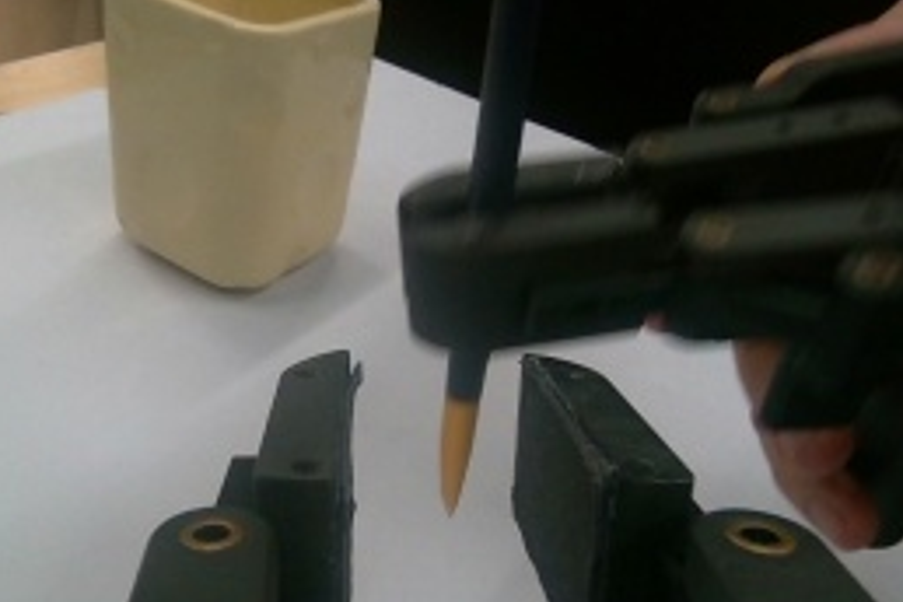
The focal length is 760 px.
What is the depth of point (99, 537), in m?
0.229
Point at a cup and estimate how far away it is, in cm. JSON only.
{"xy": [239, 64], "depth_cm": 25.5}
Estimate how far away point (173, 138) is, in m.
0.283
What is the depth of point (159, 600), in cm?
6.4
